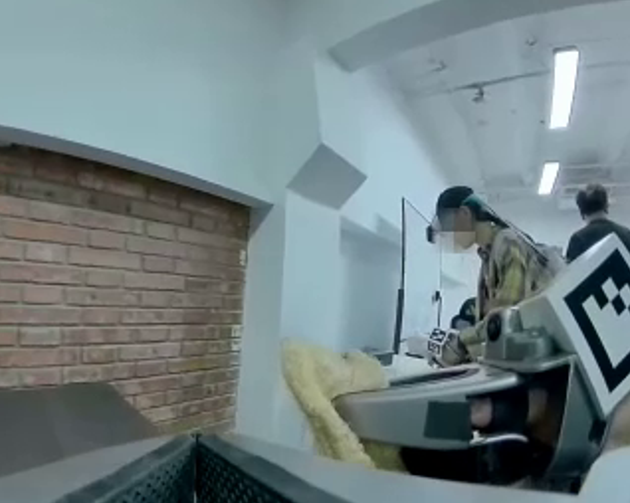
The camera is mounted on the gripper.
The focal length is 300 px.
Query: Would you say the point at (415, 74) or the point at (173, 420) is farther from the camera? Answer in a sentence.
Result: Between the point at (415, 74) and the point at (173, 420), the more distant from the lens is the point at (415, 74).
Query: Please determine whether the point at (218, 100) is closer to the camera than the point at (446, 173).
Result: Yep.
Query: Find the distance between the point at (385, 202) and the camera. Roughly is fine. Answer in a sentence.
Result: The distance between the lens and the point at (385, 202) is 2.3 metres.
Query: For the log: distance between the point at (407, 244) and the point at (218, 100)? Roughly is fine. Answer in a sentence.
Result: The point at (218, 100) lies at a distance from the point at (407, 244) of about 1.5 metres.
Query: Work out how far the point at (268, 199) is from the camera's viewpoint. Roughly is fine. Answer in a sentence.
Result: As far as I can tell, the point at (268, 199) is 1.2 metres from the camera.
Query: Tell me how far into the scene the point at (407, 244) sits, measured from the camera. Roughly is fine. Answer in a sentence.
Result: The range from the camera to the point at (407, 244) is 2.1 metres.
